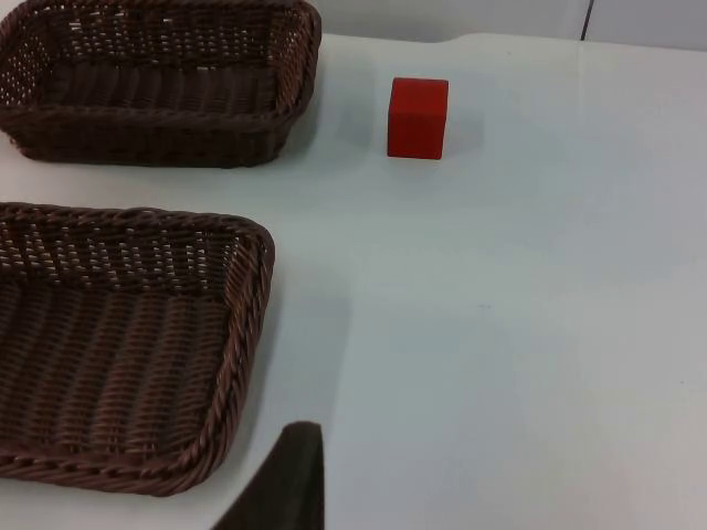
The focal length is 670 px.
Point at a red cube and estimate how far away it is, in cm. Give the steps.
Pixel: (418, 116)
Endpoints: (415, 158), (419, 79)
Span in pixels = √((419 − 415)² + (158 − 79)²) = 79 px
Actual span ≈ 6.8 cm
Depth = focal length × actual span / span in pixels = 670 × 6.8 / 79 = 57.7 cm
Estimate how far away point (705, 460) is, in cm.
41.0
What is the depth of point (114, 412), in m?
0.430
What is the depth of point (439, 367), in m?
0.457
